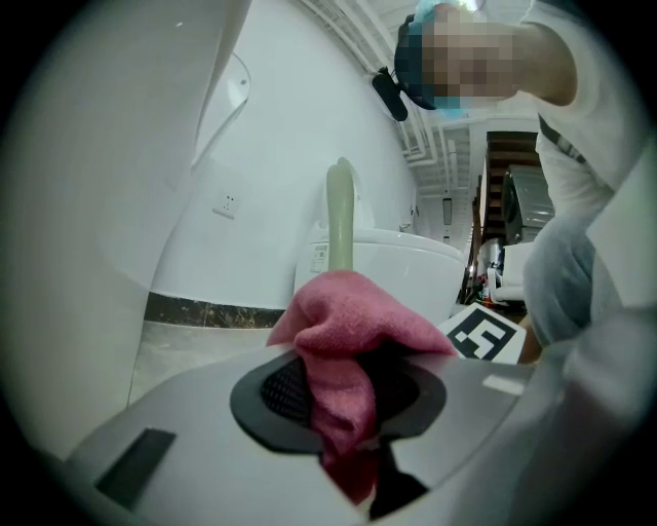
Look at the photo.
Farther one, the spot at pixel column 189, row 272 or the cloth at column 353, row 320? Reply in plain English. The spot at pixel column 189, row 272 lies farther out.
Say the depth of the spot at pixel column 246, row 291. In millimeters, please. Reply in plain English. That's 512 millimetres.
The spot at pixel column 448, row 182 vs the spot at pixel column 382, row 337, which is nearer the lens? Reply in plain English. The spot at pixel column 382, row 337 is in front.
